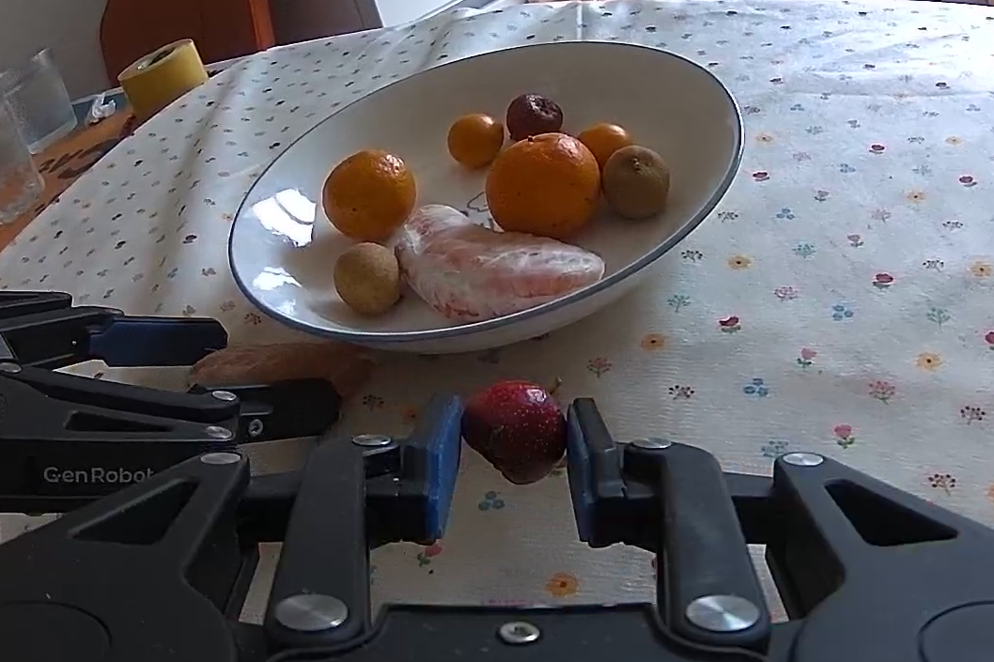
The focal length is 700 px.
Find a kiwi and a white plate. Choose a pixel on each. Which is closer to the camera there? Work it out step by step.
Kiwi: at (636, 176), depth: about 25.1 cm
White plate: at (673, 103), depth: about 28.6 cm
Compare the depths: 25.1 < 28.6
Closer to the camera: kiwi
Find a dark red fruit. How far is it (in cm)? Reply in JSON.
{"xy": [516, 425], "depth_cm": 12.7}
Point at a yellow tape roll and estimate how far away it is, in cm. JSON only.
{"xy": [166, 73], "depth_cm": 55.0}
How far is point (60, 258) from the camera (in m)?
0.380
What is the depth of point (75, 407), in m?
0.137
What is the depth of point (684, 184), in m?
0.251
